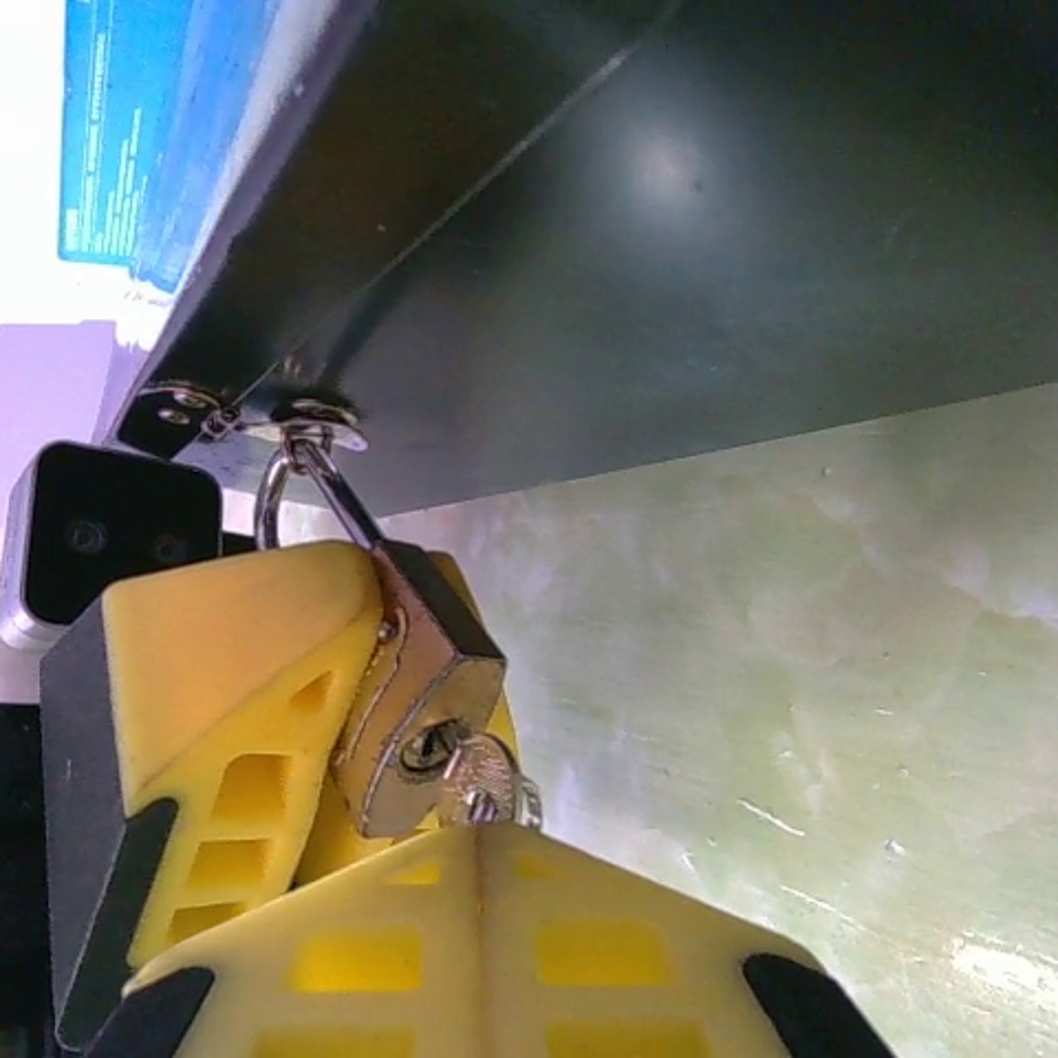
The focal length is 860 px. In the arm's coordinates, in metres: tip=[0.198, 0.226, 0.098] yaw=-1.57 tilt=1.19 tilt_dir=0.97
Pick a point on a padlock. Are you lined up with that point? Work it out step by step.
Padlock: at (417, 673)
Going straight down, the gripper lands at: (983, 786)
Error right in the picture ~ -0.009 m
Error up in the picture ~ 0.021 m
Picture right, in the arm's axes = (cos(yaw), sin(yaw)) = (cos(-1.57), sin(-1.57)) = (0.001, -1.000)
Picture up, in the arm's axes = (-sin(yaw), cos(yaw)) = (1.000, 0.001)
Move = error right * picture right + error up * picture up = -0.009 * (0.001, -1.000) + 0.021 * (1.000, 0.001) = (0.021, 0.009) m
New position = tip + move = (0.198, 0.226) + (0.021, 0.009) = (0.219, 0.235) m
Distance to move = sqrt(0.021**2 + 0.009**2) = 0.023 m
Lined up (within 0.02 m)? 0.023 >= 0.02, so no
